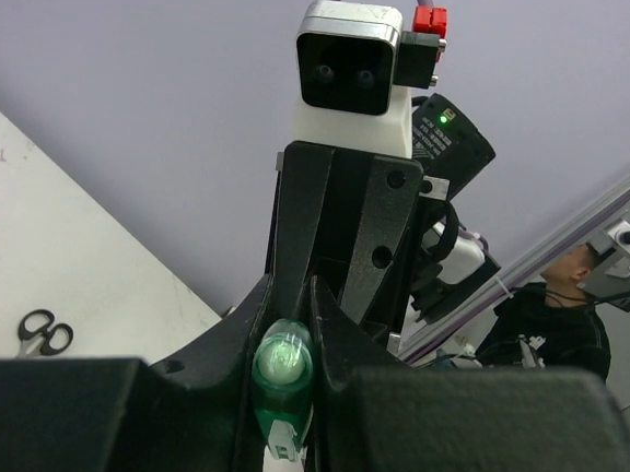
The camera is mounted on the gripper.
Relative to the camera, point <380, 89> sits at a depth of 18 centimeters.
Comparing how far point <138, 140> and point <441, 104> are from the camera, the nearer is point <441, 104>.
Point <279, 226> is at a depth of 18 centimeters.
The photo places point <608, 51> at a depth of 66 centimeters.
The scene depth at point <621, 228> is 71 centimeters.
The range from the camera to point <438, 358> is 81 centimeters.
